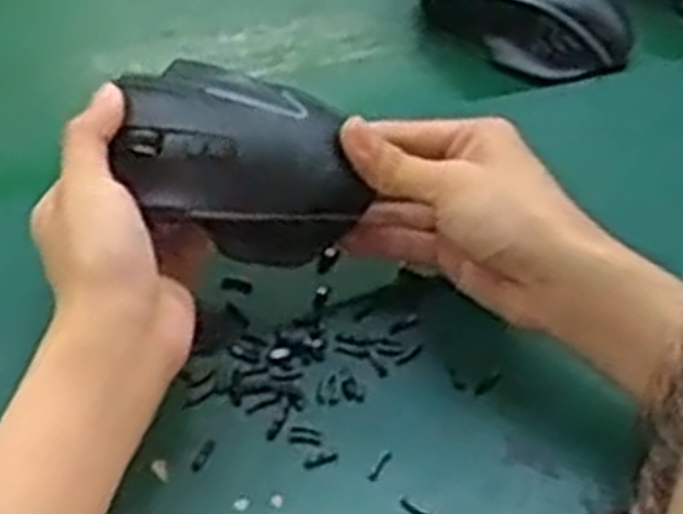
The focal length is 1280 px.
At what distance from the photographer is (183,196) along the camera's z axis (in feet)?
1.657

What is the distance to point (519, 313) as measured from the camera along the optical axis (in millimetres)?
511

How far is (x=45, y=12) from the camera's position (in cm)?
73.2

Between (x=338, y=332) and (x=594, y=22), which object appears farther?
(x=594, y=22)

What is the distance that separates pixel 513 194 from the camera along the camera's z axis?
0.497 metres

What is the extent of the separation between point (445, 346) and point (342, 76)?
0.191 metres

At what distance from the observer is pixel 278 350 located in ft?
1.772

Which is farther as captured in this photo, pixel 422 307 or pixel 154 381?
pixel 422 307

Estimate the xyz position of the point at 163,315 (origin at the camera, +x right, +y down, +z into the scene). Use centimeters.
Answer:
(-6.7, 2.2, 48.0)

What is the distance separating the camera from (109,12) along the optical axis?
2.407 feet

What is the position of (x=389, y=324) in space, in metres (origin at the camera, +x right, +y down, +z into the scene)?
(0.020, 0.029, 0.549)

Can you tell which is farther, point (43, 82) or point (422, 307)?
point (43, 82)

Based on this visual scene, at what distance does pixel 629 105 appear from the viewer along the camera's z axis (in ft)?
2.198

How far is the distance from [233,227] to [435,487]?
13.1cm

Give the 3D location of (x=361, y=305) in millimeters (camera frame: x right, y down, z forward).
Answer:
(9, 21, 557)

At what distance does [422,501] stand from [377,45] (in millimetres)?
272

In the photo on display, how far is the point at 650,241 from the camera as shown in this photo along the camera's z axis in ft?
2.478

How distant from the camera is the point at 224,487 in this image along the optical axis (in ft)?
1.631

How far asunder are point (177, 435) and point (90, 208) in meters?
0.097

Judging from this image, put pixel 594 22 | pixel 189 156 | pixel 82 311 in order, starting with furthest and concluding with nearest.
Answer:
pixel 594 22, pixel 189 156, pixel 82 311

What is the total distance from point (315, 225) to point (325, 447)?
0.089 metres

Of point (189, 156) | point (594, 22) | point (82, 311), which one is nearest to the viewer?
point (82, 311)
